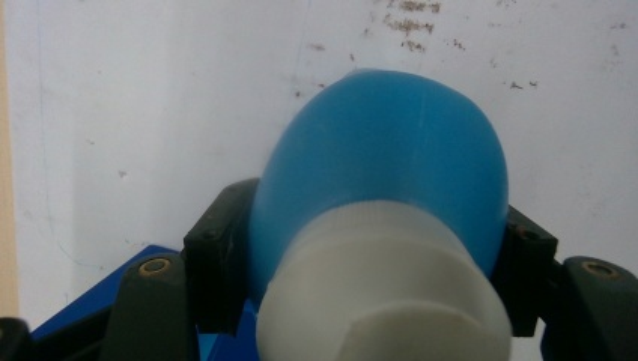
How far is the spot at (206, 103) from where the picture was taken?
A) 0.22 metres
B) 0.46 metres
A) 0.22 metres
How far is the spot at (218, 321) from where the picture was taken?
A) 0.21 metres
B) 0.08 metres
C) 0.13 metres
B) 0.08 metres
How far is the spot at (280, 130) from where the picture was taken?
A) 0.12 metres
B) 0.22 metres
B) 0.22 metres
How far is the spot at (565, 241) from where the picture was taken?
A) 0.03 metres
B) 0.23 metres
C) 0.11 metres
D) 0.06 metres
B) 0.23 metres
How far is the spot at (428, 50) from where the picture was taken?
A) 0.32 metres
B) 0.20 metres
B) 0.20 metres
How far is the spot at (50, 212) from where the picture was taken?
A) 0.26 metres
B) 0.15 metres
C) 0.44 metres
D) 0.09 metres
A) 0.26 metres
